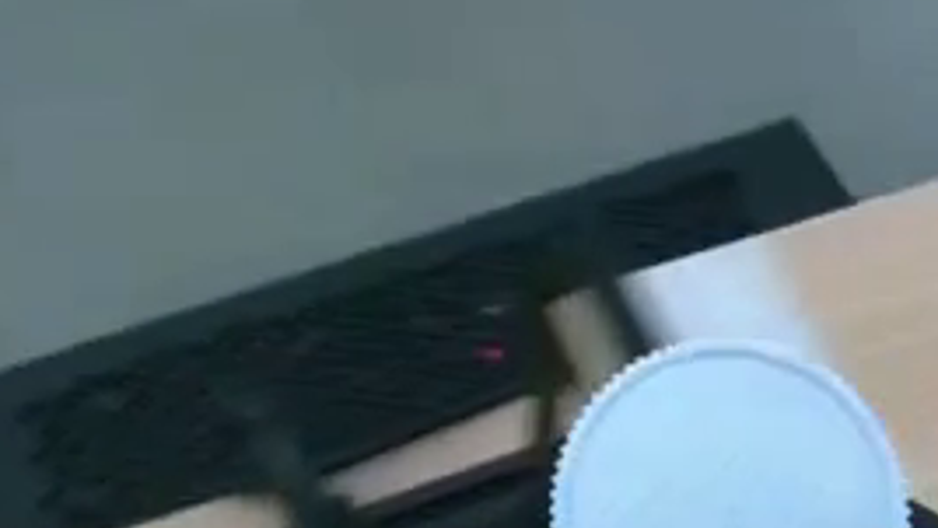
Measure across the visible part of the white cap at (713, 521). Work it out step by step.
Real size ≈ 2.6 cm
Opposite edges: (554, 521), (908, 521)
Apparent size = 908 - 554 = 354 px
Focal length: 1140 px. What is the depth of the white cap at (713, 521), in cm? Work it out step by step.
Distance = focal length · real size / apparent size = 1140 · 2.6 / 354 = 8.4 cm
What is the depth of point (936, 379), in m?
0.25
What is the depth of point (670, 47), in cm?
165.7
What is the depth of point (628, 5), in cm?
169.8
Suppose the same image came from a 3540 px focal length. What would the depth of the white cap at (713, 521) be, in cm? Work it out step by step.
Distance = focal length · real size / apparent size = 3540 · 2.6 / 354 = 26.0 cm
